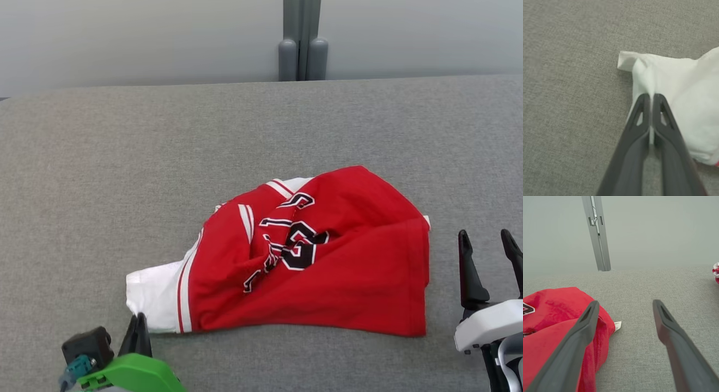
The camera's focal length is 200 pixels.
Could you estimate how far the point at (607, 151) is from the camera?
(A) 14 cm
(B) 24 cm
A
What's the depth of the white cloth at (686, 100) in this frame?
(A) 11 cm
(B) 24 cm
A
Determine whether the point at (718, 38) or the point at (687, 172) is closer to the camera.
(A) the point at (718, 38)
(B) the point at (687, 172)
B
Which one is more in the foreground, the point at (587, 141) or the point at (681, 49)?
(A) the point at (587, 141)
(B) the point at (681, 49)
A
